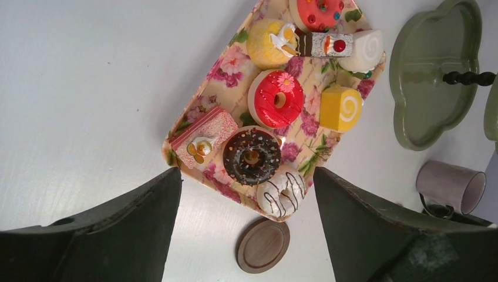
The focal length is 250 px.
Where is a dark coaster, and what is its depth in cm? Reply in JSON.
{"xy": [263, 240], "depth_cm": 36.2}
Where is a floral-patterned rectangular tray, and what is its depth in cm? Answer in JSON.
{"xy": [310, 141], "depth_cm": 36.0}
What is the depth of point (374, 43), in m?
0.325
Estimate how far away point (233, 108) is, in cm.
29.1
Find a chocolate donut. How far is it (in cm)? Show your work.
Pixel: (251, 152)
Edge pixels: (233, 179), (270, 133)
Size in pixels = sqrt((270 - 233)^2 + (179 - 133)^2) = 59 px
Actual size ≈ 6.5 cm
Depth = focal length * actual size / size in pixels = 250 * 6.5 / 59 = 27.5 cm
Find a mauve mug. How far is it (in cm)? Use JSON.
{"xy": [451, 184], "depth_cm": 47.4}
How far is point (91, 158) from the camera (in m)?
0.239
